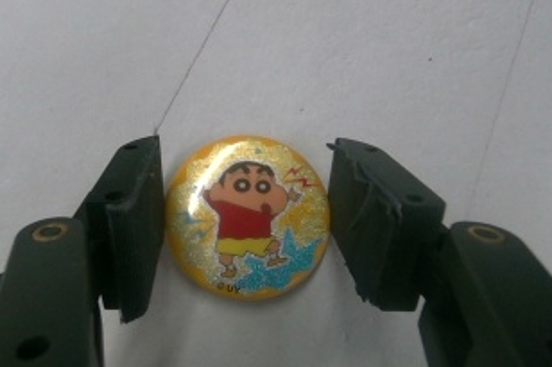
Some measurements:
**Question:** Can the hand, opened 8 cm, get around the round badge? Reply YES or NO.
**Answer:** YES

**Question:** Range to the round badge? Measure in centimetres. Number only.
**Answer:** 9.3

